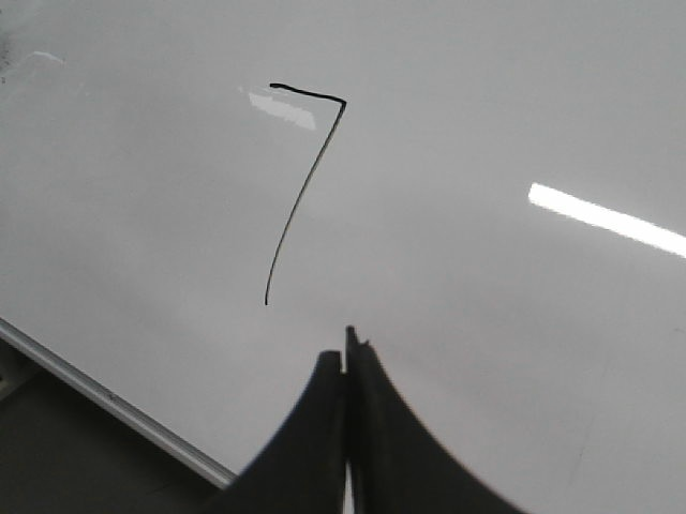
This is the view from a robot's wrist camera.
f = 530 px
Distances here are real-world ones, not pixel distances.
Input: What's the distance between the spot at pixel (27,175) and the spot at pixel (227,386)? Reply in plain English.
Output: The distance is about 28.5 cm.
Input: Given the spot at pixel (578,267) and the spot at pixel (198,120), return the one farther from the camera. Reply in plain English.
Output: It's the spot at pixel (198,120).
Input: Tell me whether the spot at pixel (27,175) is closer to the camera than the spot at pixel (218,457). Return a boolean.
Output: false
Input: I'd like the distance from the camera to the spot at pixel (227,386). Reply in plain English.
Output: About 42.5 cm.
Input: The spot at pixel (482,394) vs the spot at pixel (99,71), which is nearer the lens? Reply in plain English.
Output: The spot at pixel (482,394), by the look of it.
Input: Distance between the spot at pixel (578,267) and the spot at pixel (218,457) please
Reply in plain English.
Output: They're about 30.7 cm apart.
